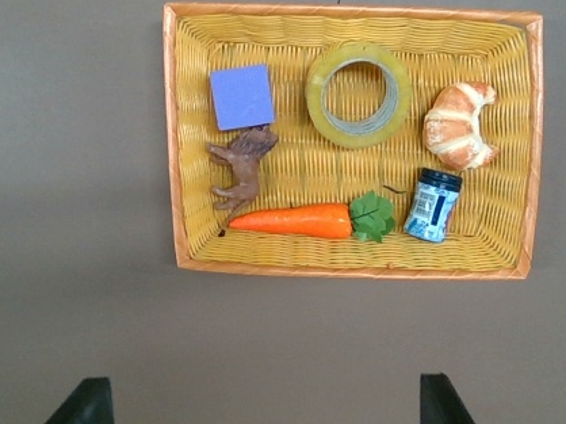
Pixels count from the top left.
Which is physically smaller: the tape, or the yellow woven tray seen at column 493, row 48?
tape
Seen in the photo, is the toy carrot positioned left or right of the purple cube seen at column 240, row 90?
right
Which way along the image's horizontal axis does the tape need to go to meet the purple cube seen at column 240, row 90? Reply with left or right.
left
